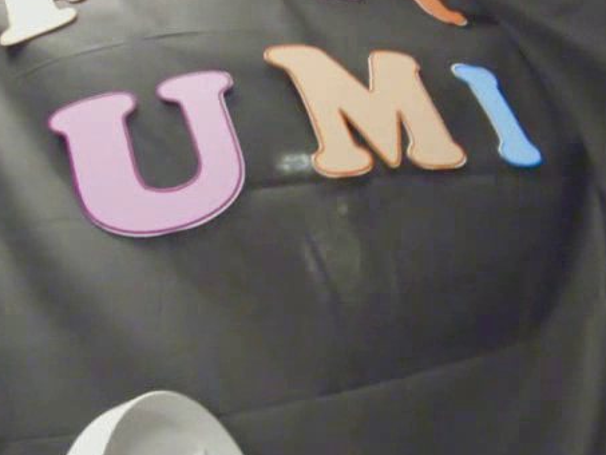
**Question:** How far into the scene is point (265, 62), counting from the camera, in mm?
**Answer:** Around 759 millimeters.

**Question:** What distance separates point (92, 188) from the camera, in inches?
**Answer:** Around 24.5 inches.

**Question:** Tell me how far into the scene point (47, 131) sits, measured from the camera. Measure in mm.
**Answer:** Around 641 millimeters.

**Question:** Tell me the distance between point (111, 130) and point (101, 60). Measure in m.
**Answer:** Around 0.183 meters.

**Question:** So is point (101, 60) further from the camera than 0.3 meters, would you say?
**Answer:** Yes.

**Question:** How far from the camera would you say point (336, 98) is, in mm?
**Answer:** Around 761 millimeters.

